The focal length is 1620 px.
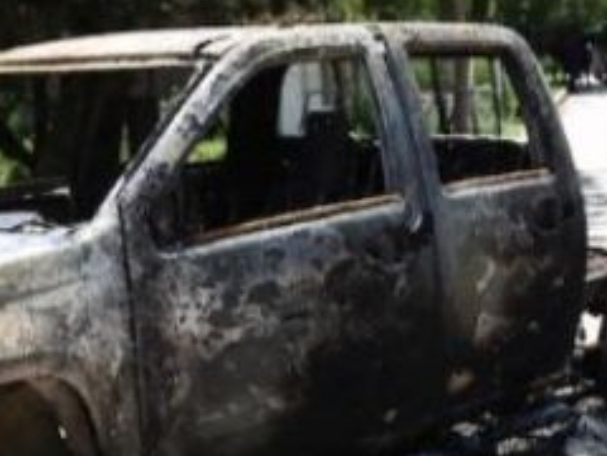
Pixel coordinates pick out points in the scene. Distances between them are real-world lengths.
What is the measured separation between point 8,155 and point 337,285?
5861 mm

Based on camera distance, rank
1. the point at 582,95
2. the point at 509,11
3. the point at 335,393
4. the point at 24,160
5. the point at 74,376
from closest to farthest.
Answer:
the point at 74,376
the point at 335,393
the point at 24,160
the point at 582,95
the point at 509,11

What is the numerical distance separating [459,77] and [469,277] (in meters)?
5.81

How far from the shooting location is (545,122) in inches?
263

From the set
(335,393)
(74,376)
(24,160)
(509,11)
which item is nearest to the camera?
(74,376)

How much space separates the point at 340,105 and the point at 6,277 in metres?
1.98

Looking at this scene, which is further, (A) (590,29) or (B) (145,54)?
(A) (590,29)

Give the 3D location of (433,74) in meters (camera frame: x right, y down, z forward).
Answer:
(0.54, -0.64, 6.90)

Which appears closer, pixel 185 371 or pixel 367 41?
pixel 185 371

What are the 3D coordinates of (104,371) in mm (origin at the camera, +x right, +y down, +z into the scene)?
(-563, 406, 4574)

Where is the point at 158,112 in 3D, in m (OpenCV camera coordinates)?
(-0.49, -0.39, 5.44)

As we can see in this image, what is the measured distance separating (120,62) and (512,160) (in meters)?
2.02

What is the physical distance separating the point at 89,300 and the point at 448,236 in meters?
1.73

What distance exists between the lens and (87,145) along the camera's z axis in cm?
587

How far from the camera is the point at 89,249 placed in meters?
4.61

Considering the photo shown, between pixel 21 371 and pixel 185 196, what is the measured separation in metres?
1.22

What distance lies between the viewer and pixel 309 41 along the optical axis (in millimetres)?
5647

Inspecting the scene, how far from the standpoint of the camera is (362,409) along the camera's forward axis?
5.50m

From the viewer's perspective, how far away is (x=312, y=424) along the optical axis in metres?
5.29

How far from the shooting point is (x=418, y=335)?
571cm

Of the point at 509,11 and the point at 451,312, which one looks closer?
the point at 451,312

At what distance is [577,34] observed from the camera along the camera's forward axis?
152 feet

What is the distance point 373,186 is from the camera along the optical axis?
596cm
